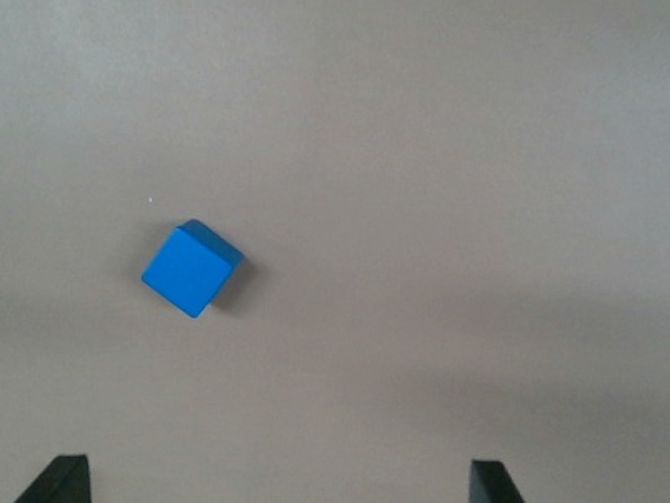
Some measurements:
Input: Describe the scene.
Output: A single blue block sits left of centre on a plain greyish-beige surface, with soft shadows around it. Two dark gripper fingertips show at the bottom edge, one on the left and one right of centre. The rest of the surface is mostly empty.
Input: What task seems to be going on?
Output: The gripper seems to be getting ready to pick something up from the surface.
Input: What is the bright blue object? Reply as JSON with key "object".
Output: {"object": "block"}
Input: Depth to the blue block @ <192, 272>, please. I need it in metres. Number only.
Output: 0.458
